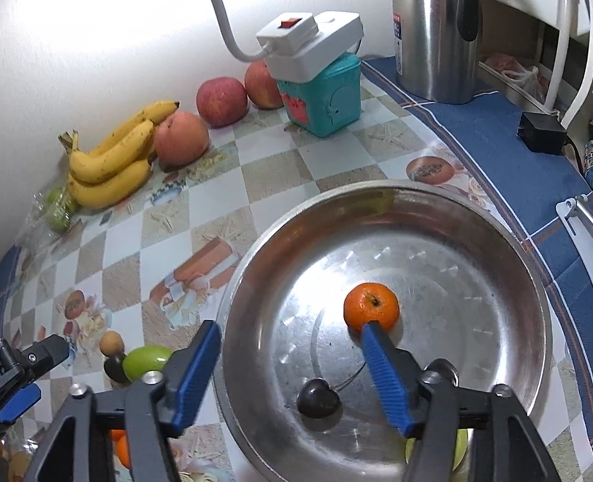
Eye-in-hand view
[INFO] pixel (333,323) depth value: 7.4 inches
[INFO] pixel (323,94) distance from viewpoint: 9.5 inches
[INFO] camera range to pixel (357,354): 6.8 inches
